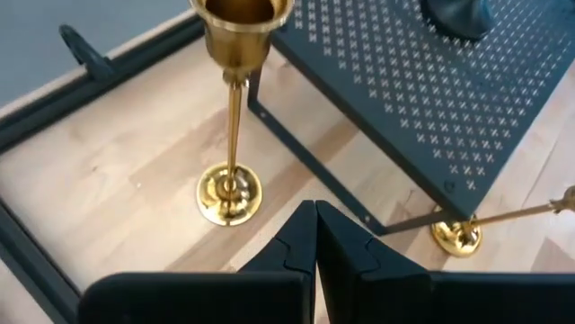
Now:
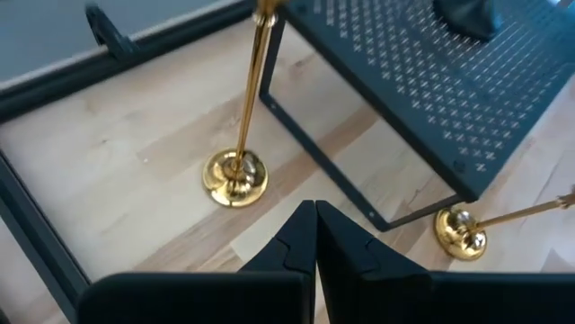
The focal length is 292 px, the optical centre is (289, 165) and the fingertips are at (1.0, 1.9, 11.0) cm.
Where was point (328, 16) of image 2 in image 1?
[310, 31]
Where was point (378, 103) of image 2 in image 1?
[366, 125]
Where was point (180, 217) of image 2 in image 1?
[178, 239]
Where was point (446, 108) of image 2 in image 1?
[435, 123]
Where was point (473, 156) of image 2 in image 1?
[463, 173]
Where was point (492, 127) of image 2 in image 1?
[484, 138]
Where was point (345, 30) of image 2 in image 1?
[329, 46]
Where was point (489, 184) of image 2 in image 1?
[479, 202]
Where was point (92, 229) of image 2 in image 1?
[93, 258]
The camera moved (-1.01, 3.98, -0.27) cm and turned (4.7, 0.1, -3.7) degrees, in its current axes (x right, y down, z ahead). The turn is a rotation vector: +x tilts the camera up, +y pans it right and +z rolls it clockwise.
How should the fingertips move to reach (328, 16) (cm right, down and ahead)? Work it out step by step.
In image 1: (310, 31)
Lens distortion: small
Without the rotation = (310, 31) rotated by (-4.7, -0.1, 3.7) degrees = (316, 61)
Parallax in y = 61 - 16 = 45 px
Pixels from centre = 61 - 165 = -104 px
Depth = (focal length * move down - pixels from centre * move ahead) / parallax = (292 * 3.98 - (-104) * (-0.27)) / 45 = (1162.16 - 28.08) / 45 = 1134.08 / 45 = 25.2 cm
Right of the camera = (x - centre x) * depth / focal length = (328 - 289) * 25.2 / 292 = 3.4 cm
Down from the camera = (y - centre y) * depth / focal length = (16 - 165) * 25.2 / 292 = -12.9 cm
From the fingertips = (right, down, depth) - fingertips = (3.4, -12.9, 25.2) - (1.0, 1.9, 11.0) = (2.4, -14.8, 14.2) cm
If I closed now, would that point be between the fingertips? no
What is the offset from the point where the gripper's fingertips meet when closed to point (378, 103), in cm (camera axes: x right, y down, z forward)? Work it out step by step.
In image 1: (366, 125)
Lens distortion: small
Without the rotation = (366, 125) rotated by (-4.7, -0.1, 3.7) degrees = (367, 154)
Parallax in y = 154 - 103 = 51 px
Pixels from centre = 154 - 165 = -11 px
Depth = (focal length * move down - pixels from centre * move ahead) / parallax = (292 * 3.98 - (-11) * (-0.27)) / 51 = (1162.16 - 2.97) / 51 = 1159.19 / 51 = 22.7 cm
Right of the camera = (x - centre x) * depth / focal length = (378 - 289) * 22.7 / 292 = 6.9 cm
Down from the camera = (y - centre y) * depth / focal length = (103 - 165) * 22.7 / 292 = -4.8 cm
From the fingertips = (right, down, depth) - fingertips = (6.9, -4.8, 22.7) - (1.0, 1.9, 11.0) = (5.9, -6.7, 11.7) cm
If I closed now, would that point be between the fingertips? no
